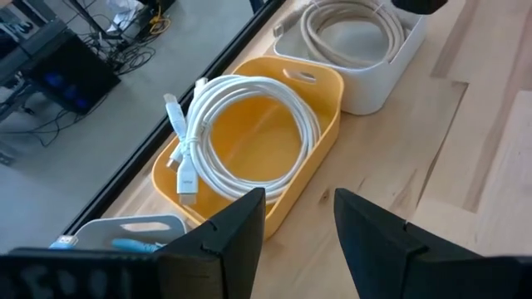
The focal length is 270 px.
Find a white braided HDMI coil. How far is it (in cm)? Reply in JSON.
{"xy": [233, 87], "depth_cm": 29.9}
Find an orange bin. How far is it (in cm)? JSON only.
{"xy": [255, 135], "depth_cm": 37.9}
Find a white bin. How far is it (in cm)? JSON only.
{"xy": [352, 37], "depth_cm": 40.7}
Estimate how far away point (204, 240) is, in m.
0.064
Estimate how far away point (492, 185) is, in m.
0.251
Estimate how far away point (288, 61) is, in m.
0.315
